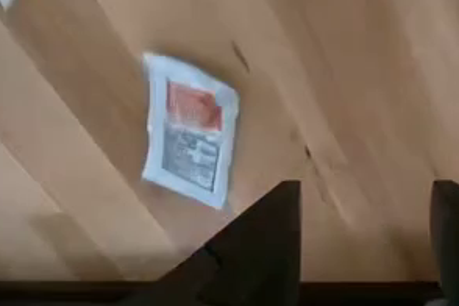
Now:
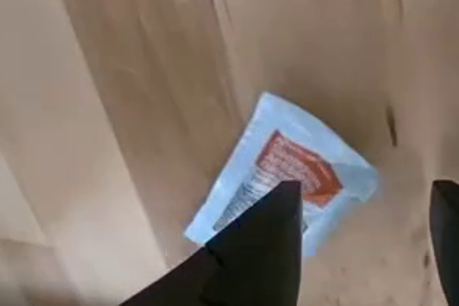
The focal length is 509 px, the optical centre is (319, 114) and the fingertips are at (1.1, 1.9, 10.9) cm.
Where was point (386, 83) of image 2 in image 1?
[223, 25]
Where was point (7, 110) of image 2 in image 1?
out of view
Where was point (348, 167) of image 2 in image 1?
[221, 94]
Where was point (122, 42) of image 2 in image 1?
[51, 42]
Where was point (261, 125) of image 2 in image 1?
[157, 78]
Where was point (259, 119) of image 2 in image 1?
[154, 74]
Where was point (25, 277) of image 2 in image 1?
[62, 247]
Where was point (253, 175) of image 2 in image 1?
[169, 119]
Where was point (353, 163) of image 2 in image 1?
[222, 89]
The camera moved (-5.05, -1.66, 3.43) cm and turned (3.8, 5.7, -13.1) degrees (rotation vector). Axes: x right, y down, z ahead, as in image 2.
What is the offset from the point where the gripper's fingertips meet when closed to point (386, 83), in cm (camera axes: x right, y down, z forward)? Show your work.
In image 1: (223, 25)
Lens distortion: small
Corrected for the turn = (223, 25) rotated by (-3.8, -5.7, 13.1) degrees = (190, 32)
Shift in x = 190 - 386 = -196 px
Pixels from centre = 190 - 319 = -129 px
Depth = (focal length * move right - pixels from centre * move ahead) / shift = (509 * (-5.05) - (-129) * 3.43) / (-196) = (-2570.45 - (-442.47)) / (-196) = -2127.98 / (-196) = 10.9 cm
Right of the camera = (x - centre x) * depth / focal length = (386 - 319) * 10.9 / 509 = 1.4 cm
Down from the camera = (y - centre y) * depth / focal length = (83 - 114) * 10.9 / 509 = -0.7 cm
From the fingertips = (right, down, depth) - fingertips = (1.4, -0.7, 10.9) - (1.1, 1.9, 10.9) = (0.3, -2.6, 0.0) cm
Is that point where the fingertips would close? no
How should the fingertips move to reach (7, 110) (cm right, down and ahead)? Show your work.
In image 1: out of view, so can't triangulate
Depth: about 14.9 cm
Right of the camera: about -9.3 cm
Down from the camera: about -0.1 cm
From the fingertips = (right, down, depth) - fingertips = (-9.3, -0.1, 14.9) - (1.1, 1.9, 10.9) = (-10.4, -2.0, 4.0) cm
Is that point where the fingertips would close? no
